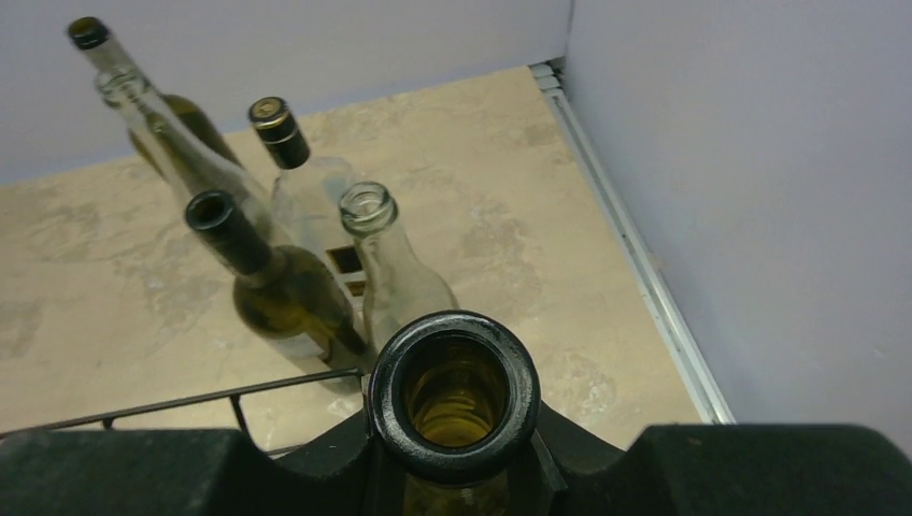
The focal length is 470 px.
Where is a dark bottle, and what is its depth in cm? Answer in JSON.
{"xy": [454, 395], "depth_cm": 11.2}
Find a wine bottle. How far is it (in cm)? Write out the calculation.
Pixel: (293, 306)
Edges: (247, 327), (306, 251)
Apparent size = sqrt((306 - 247)^2 + (327 - 251)^2) = 96 px
Real size: about 6.9 cm
Distance = focal length * real size / apparent size = 470 * 6.9 / 96 = 33.8 cm
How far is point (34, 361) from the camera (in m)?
0.542
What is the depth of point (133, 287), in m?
0.582
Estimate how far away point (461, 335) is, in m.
0.092
